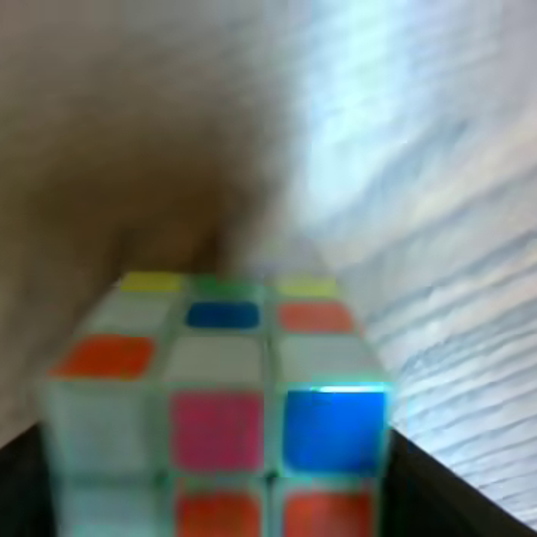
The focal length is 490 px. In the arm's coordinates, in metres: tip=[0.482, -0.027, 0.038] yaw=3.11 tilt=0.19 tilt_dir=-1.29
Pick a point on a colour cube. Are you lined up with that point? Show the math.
Colour cube: at (224, 418)
Where the gripper would land: (213, 441)
Error right in the picture ~ 0.003 m
Error up in the picture ~ 0.010 m
Picture right, in the arm's axes = (cos(yaw), sin(yaw)) = (cos(3.11), sin(3.11)) = (-1.000, 0.032)
Picture up, in the arm's axes = (-sin(yaw), cos(yaw)) = (-0.032, -1.000)
Move = error right * picture right + error up * picture up = 0.003 * (-1.000, 0.032) + 0.010 * (-0.032, -1.000) = (-0.003, -0.010) m
Goal = tip + move = (0.482, -0.027) + (-0.003, -0.010) = (0.479, -0.037) m
Distance to move = sqrt((-0.003)**2 + (-0.010)**2) = 0.010 m
Lined up (within 0.02 m)? 0.010 < 0.02, so yes
